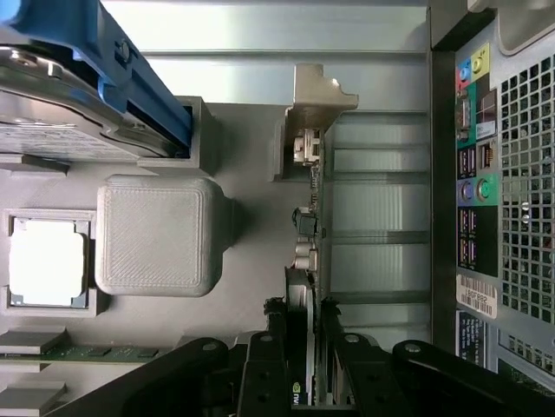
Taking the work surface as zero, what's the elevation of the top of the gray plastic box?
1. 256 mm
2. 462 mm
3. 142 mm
3

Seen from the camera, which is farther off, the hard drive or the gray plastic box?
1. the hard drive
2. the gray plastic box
1

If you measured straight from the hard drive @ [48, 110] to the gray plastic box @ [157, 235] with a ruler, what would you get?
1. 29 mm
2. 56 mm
2

